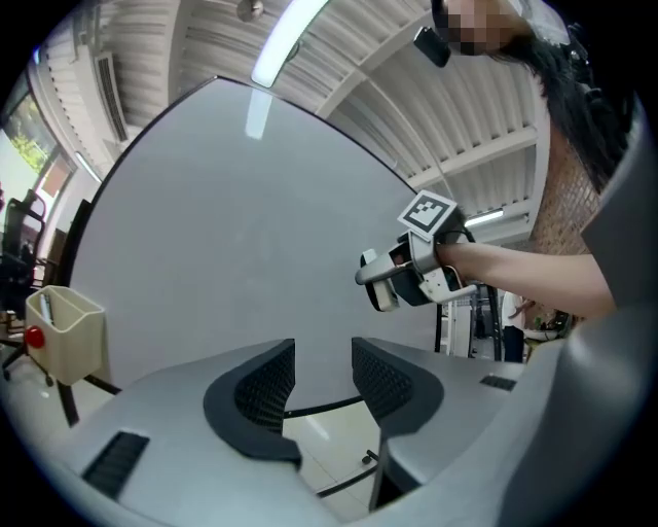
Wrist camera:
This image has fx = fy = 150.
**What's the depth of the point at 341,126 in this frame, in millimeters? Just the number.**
1405

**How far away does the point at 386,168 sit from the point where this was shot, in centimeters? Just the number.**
61.7

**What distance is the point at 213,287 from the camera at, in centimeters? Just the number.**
22.3

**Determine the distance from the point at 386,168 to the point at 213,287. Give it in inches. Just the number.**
30.0

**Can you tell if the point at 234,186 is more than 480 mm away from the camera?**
no

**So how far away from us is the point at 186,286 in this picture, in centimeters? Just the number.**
20.1

